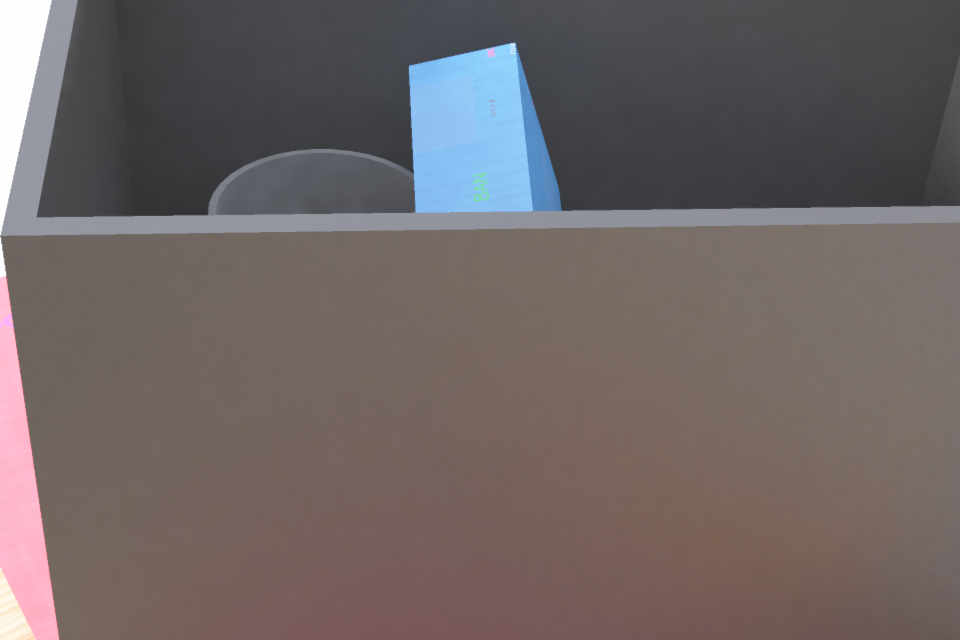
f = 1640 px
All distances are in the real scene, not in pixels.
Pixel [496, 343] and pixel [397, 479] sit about 0.059 meters from each other.
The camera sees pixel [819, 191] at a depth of 0.760 meters.
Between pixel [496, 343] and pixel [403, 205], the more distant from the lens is pixel [403, 205].
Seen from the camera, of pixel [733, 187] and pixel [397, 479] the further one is pixel [733, 187].
